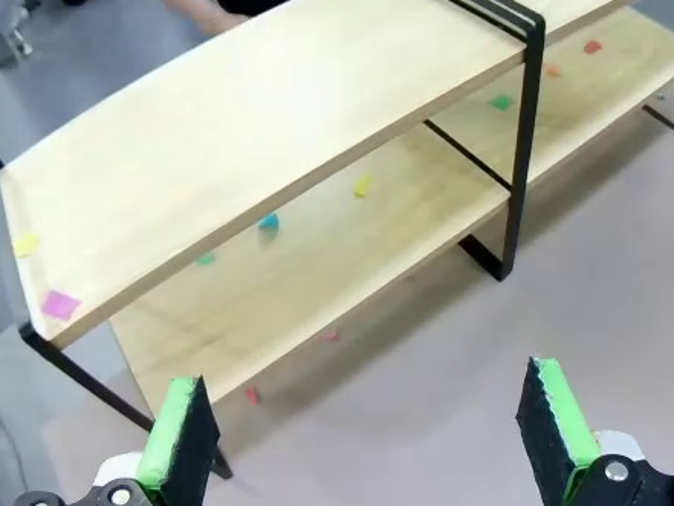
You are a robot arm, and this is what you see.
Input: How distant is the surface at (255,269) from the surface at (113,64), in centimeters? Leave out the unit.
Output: 274.3
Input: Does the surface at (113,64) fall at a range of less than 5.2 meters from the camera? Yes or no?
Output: Yes.
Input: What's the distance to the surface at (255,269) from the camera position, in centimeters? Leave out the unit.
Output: 53.2
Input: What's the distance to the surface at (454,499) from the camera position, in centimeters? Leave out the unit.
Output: 52.7
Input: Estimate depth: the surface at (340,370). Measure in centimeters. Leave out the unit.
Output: 63.0
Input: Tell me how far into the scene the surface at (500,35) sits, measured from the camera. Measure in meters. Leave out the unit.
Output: 0.393
